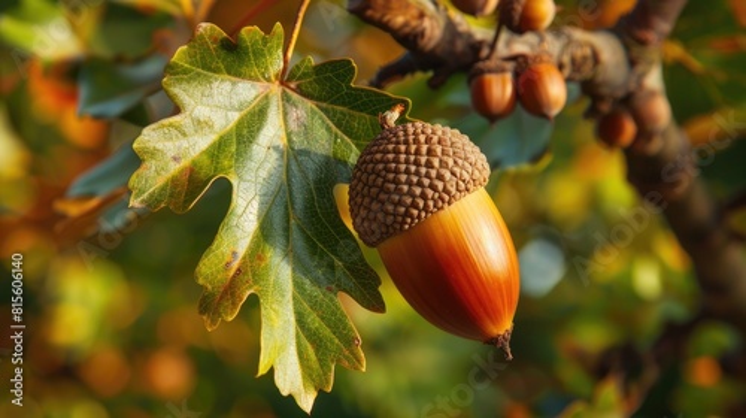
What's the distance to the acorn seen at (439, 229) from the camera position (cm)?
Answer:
19.8 centimeters.
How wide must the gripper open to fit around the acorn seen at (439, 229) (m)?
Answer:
0.016 meters.
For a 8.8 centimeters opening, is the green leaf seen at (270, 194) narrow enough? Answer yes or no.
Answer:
Yes.
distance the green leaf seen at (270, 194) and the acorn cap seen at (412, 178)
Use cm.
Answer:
1.8 centimeters.
